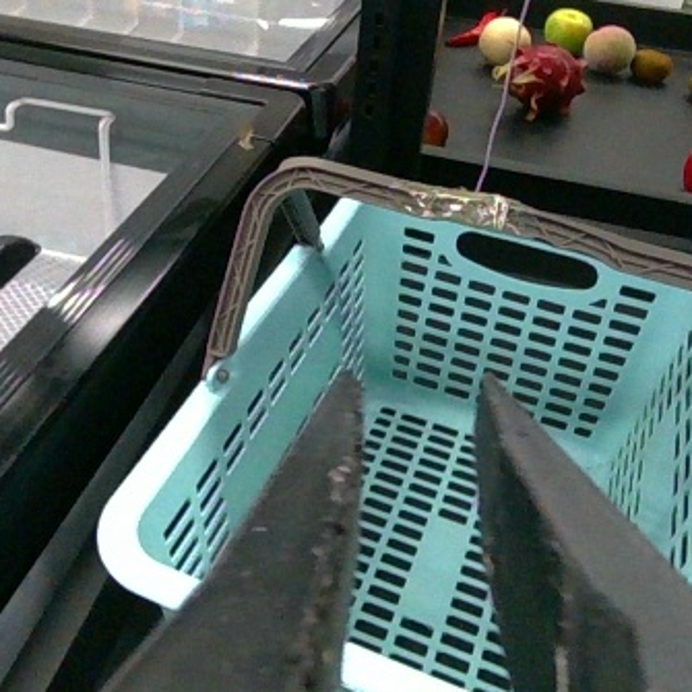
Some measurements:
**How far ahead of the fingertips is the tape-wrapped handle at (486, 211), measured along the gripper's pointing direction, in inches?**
Around 10.8 inches forward.

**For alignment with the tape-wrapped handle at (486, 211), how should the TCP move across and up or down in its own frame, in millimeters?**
It's 65 millimeters to the right and 120 millimeters down in the gripper's frame.

